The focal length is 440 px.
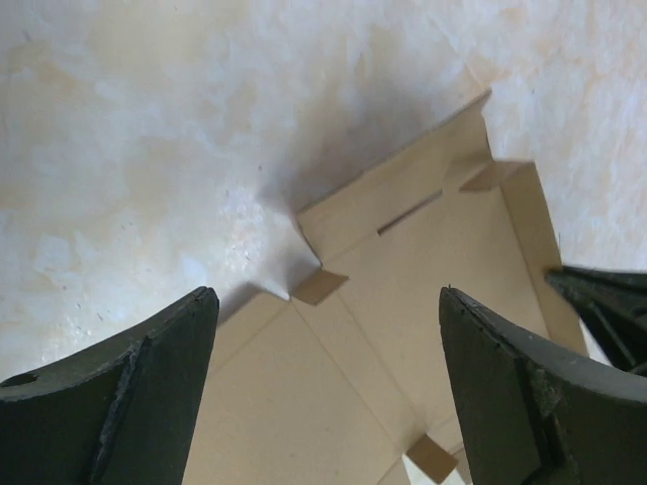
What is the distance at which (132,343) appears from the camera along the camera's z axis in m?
0.095

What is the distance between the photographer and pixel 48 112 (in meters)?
0.184

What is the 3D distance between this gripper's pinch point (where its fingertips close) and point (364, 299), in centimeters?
15.0

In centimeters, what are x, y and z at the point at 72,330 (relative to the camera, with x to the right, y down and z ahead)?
(-12.0, 4.2, 20.7)

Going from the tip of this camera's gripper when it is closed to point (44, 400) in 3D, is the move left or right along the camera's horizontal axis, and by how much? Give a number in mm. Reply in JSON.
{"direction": "left", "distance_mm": 40}

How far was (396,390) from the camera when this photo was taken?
1.102ft

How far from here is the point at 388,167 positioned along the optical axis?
279 mm

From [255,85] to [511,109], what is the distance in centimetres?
21.9

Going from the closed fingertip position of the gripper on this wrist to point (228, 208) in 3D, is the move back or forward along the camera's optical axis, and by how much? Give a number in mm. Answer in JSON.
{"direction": "forward", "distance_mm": 87}

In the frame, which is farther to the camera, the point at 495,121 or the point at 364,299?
the point at 495,121

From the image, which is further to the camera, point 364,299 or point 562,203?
point 562,203

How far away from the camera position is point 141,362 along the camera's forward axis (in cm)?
9.0

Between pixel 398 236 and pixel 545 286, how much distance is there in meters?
0.130

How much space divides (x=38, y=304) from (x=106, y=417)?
152 millimetres

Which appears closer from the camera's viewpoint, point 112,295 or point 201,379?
point 201,379

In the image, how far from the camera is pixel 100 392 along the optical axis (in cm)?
7.4

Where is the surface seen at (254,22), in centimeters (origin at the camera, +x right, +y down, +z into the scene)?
(-3.5, -11.2, 22.2)

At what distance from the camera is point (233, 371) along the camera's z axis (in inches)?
10.22

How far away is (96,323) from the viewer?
0.213 metres

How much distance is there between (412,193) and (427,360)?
137 mm

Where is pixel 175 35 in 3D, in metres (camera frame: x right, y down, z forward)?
(-0.069, -0.097, 0.203)

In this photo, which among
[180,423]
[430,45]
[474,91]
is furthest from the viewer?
[474,91]

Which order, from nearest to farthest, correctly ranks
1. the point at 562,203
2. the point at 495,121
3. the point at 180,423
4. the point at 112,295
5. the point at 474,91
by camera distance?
the point at 180,423, the point at 112,295, the point at 474,91, the point at 495,121, the point at 562,203

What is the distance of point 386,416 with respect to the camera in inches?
13.37

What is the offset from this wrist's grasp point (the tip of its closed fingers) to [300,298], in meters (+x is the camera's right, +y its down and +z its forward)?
(-0.015, 0.015, 0.116)

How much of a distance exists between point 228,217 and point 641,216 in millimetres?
519
